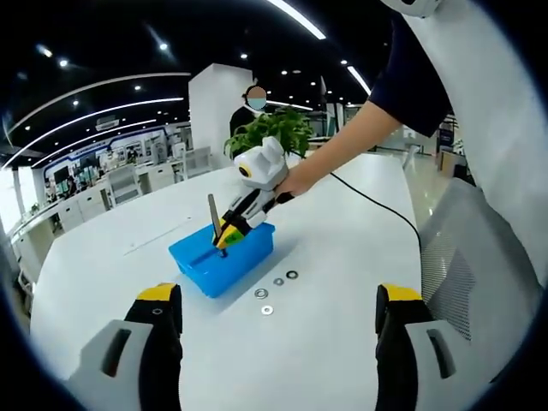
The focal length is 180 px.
Input: point (426, 250) or point (297, 336) nearer to camera
Output: point (297, 336)
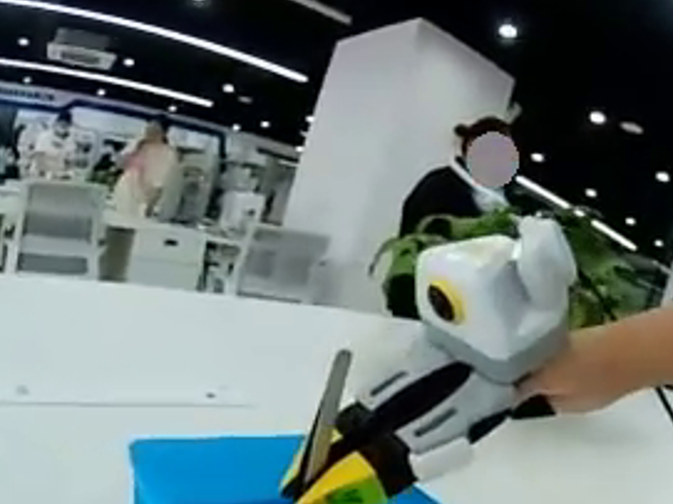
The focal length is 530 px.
Input: point (100, 361) or point (309, 319) nearer to camera
Output: point (100, 361)
